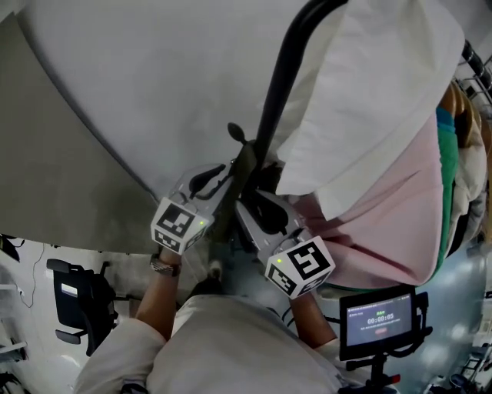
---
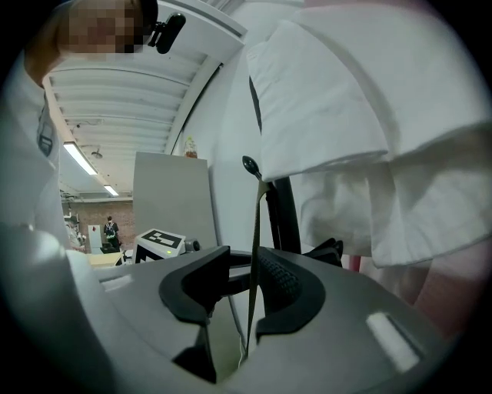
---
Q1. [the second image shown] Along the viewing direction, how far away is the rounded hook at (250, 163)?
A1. 0.181 meters

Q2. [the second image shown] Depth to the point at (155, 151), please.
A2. 1.918 meters

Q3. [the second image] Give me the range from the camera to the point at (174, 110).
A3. 1.178 meters

